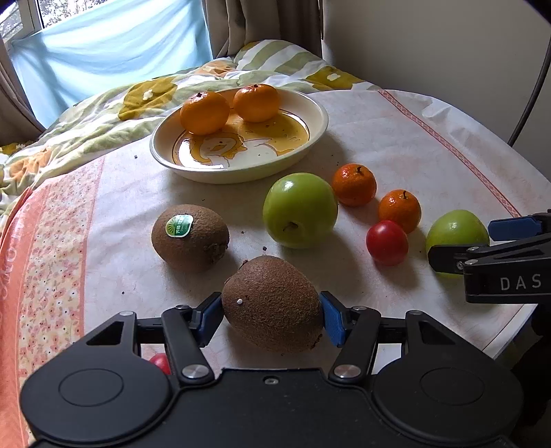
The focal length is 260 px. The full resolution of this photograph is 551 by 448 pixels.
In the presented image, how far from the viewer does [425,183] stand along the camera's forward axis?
234mm

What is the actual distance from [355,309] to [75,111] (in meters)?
1.402

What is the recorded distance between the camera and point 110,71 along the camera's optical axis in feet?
3.305

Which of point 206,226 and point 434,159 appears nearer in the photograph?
point 206,226

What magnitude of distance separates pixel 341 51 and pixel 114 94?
112.0cm

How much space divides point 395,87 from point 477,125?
819 mm

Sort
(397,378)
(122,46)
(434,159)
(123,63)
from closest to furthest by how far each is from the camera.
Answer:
(397,378) → (434,159) → (122,46) → (123,63)

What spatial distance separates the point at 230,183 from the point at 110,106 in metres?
0.985

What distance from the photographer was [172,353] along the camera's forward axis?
0.070 metres

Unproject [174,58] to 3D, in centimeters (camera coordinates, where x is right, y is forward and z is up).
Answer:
(-55.3, 111.9, 103.0)

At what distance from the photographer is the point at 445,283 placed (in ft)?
0.550

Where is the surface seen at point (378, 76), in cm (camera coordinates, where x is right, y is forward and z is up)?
(47.9, 91.0, 72.9)

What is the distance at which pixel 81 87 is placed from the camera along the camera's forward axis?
974 millimetres

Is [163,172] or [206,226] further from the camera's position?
[163,172]

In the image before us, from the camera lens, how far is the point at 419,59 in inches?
25.72

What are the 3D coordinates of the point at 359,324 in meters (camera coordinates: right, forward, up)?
(0.033, 0.089, -0.032)

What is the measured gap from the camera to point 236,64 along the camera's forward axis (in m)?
1.031

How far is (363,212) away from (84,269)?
264mm

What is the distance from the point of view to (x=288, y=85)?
0.723m

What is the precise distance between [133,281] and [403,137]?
0.347 m

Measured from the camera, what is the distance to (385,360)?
140 millimetres

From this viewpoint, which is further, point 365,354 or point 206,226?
point 206,226

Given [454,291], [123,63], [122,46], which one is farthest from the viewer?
[123,63]
